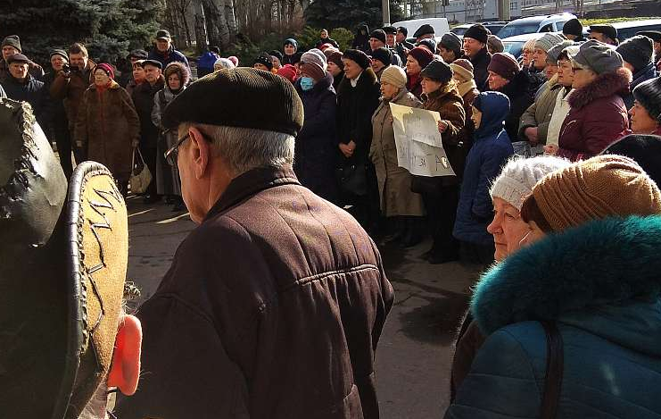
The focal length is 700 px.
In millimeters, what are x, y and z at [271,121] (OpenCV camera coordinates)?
(-178, -265, 2128)

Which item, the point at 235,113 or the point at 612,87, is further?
the point at 612,87

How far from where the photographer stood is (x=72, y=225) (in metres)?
0.85

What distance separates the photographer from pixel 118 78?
13877 mm

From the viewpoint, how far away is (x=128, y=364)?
1.07 m

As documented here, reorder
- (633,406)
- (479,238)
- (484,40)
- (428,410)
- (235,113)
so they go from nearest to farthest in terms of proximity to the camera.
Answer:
1. (633,406)
2. (235,113)
3. (428,410)
4. (479,238)
5. (484,40)

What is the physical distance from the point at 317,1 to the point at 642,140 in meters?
26.3

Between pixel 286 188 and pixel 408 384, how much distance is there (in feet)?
9.40

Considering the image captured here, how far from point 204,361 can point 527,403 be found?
79cm

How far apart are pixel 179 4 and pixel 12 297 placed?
96.7 feet

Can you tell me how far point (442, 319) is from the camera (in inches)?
224

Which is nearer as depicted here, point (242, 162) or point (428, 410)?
point (242, 162)

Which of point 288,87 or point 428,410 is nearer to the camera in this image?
point 288,87

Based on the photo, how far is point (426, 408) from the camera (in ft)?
14.1

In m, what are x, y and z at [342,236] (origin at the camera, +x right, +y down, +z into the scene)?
(0.03, 0.08, 2.09)

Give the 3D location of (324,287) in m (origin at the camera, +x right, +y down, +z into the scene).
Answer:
(-0.02, 0.22, 1.97)

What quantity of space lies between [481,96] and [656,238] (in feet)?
14.2

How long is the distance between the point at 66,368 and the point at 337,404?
4.12 ft

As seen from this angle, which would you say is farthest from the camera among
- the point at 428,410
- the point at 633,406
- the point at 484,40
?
the point at 484,40

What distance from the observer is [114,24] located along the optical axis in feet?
47.9

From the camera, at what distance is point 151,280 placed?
695cm

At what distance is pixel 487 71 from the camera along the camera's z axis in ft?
25.5

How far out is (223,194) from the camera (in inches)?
81.1
